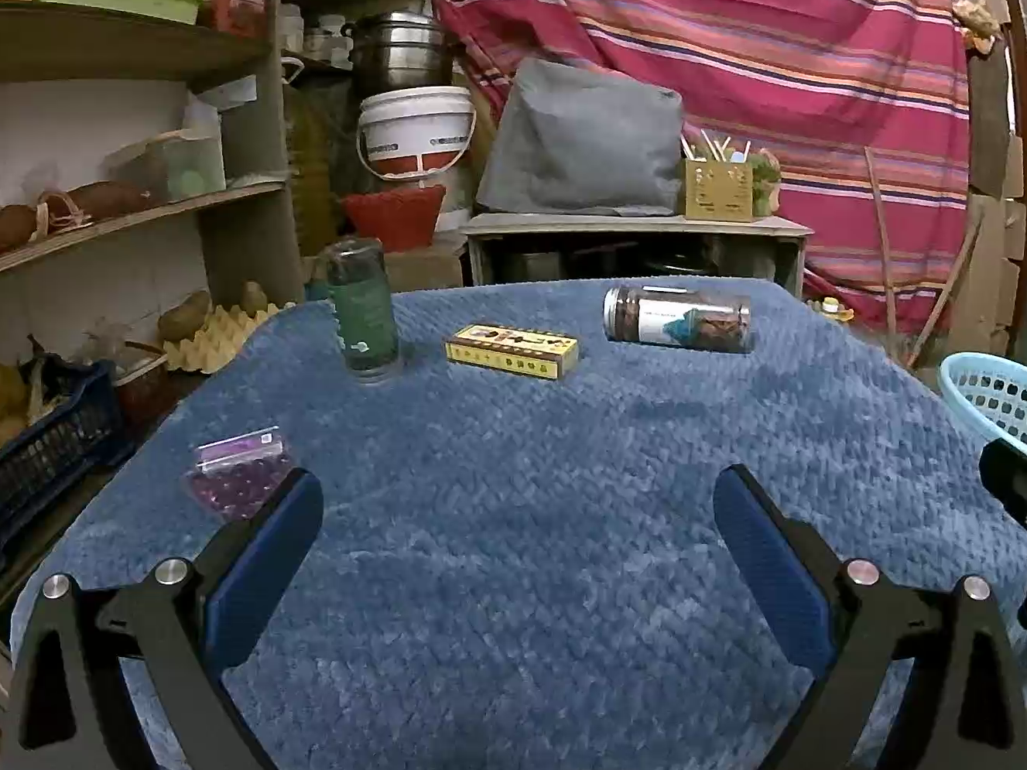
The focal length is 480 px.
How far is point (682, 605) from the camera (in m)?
0.187
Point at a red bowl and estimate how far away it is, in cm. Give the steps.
Position in the image: (401, 217)
Opposite edges: (354, 227), (438, 211)
Apparent size = sqrt((438 - 354)**2 + (227 - 211)**2) = 86 px
True size ~ 18.1 cm
Depth = focal length * true size / apparent size = 480 * 18.1 / 86 = 101.0 cm
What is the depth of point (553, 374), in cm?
41.8
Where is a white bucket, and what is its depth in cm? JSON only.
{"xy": [419, 130], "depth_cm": 105.8}
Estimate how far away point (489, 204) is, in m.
1.173
